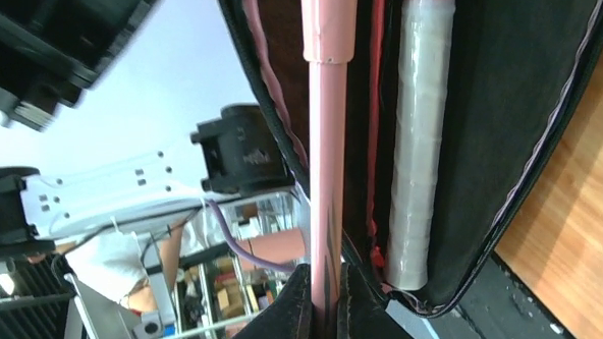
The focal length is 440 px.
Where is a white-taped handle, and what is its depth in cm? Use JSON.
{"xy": [415, 178], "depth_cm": 22.0}
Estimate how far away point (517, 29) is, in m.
0.175
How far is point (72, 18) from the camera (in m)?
0.143
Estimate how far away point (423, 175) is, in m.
0.219
